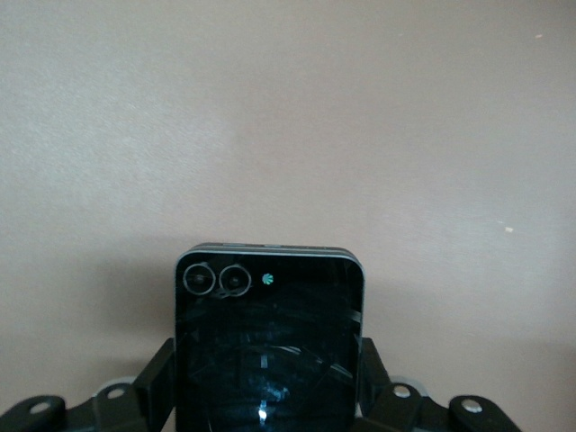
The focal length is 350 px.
Operator: i need the depth for point [206, 283]
[cm] Digits only.
Robot: 13.3
Operator: Less than 10 cm from the camera: is that where point [457, 392] is? Reply YES or NO.
Robot: NO
Operator: Compared with point [210, 265], is point [399, 181] farther from the camera? Reply YES or NO.
Robot: YES
Operator: What is the depth value of point [453, 79] (cm)? Digits only.
Robot: 21.0
